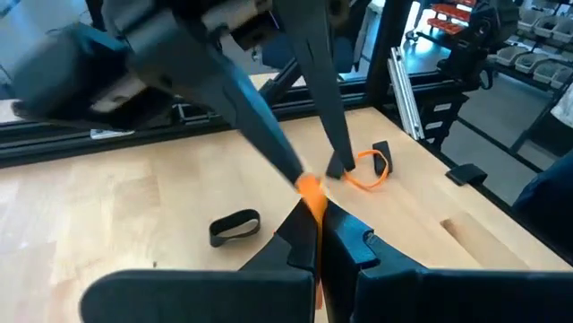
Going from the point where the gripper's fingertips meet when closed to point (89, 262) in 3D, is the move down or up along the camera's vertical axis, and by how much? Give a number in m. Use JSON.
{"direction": "down", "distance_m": 0.069}

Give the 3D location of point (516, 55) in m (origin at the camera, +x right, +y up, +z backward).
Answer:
(2.166, 1.042, -2.734)

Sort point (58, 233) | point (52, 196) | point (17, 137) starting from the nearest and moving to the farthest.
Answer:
point (58, 233)
point (52, 196)
point (17, 137)

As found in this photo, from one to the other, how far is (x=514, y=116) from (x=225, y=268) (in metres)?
2.829

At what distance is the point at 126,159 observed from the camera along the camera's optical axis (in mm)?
372

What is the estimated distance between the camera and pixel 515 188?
163.4 cm

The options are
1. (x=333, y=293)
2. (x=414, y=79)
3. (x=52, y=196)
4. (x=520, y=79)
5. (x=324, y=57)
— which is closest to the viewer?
(x=333, y=293)

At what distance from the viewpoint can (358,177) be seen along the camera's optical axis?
37.9 centimetres

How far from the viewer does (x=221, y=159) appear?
38.8 centimetres

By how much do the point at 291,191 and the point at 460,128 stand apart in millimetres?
2204

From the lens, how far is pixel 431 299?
3.5 cm

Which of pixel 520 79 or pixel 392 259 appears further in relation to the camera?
pixel 520 79

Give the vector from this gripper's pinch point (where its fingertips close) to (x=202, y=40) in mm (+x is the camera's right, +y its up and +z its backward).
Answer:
(-44, 68, -4)

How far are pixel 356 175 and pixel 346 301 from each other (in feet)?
1.057

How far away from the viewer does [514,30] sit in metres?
0.542

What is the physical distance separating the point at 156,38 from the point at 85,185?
30.1 centimetres

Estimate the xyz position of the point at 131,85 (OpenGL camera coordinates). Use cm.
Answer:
(-7.4, 3.7, -13.6)

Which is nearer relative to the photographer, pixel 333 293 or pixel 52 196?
pixel 333 293

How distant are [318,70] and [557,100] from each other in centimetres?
251.9

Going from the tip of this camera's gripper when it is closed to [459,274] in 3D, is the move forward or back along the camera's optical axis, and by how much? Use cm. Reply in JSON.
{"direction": "back", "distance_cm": 7.4}

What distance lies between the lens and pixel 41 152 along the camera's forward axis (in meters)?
0.350

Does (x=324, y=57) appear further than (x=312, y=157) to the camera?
No

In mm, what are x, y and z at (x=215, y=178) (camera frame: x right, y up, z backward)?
(-91, -18, -358)

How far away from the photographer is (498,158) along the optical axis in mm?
1864

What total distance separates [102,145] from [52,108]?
29.9 centimetres

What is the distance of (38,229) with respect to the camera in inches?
11.10

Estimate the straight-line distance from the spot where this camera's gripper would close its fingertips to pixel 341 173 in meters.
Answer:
0.268
